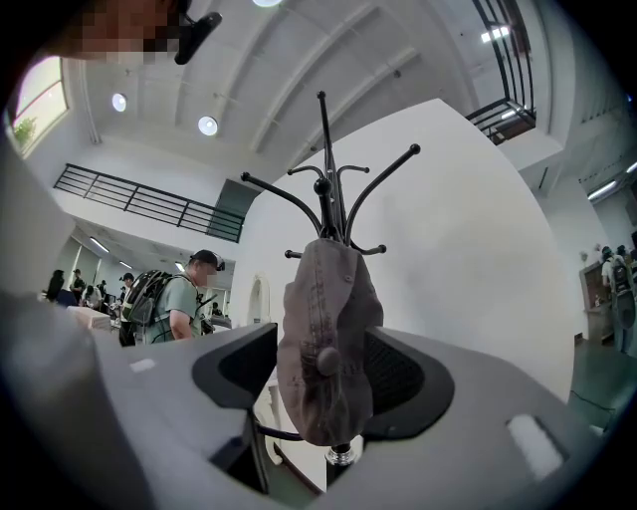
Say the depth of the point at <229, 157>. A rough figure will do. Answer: approx. 4.4 m
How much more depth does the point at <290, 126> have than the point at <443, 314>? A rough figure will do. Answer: approx. 3.7 m
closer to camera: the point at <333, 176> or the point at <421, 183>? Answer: the point at <333, 176>
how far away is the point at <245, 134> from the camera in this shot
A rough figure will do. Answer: approx. 4.1 m
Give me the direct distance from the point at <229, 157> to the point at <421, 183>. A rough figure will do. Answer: approx. 6.2 m
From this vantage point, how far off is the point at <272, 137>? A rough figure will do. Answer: approx. 4.4 m
